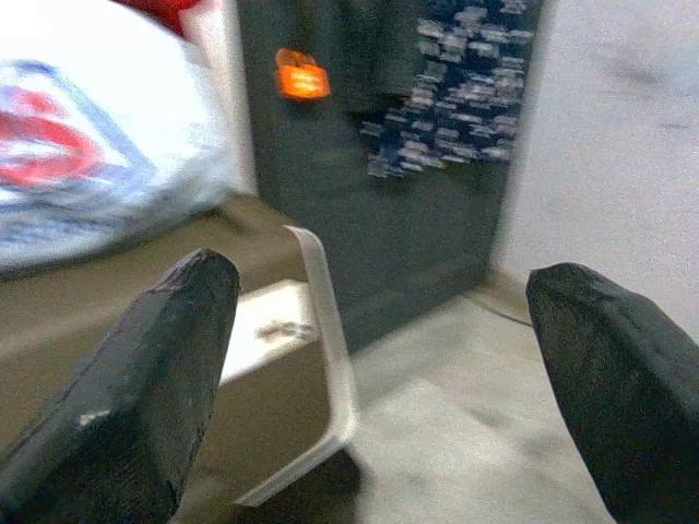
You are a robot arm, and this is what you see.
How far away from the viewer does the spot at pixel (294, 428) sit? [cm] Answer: Approximately 39.0 cm.
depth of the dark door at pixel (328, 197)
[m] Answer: Approximately 0.947 m.
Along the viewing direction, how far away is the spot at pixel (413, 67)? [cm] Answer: Approximately 76.7 cm.
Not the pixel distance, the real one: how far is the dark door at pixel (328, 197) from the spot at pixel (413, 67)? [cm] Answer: Approximately 31.2 cm.
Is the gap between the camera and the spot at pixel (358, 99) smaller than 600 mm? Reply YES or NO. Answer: NO.
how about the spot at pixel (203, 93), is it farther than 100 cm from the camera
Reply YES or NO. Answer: NO.
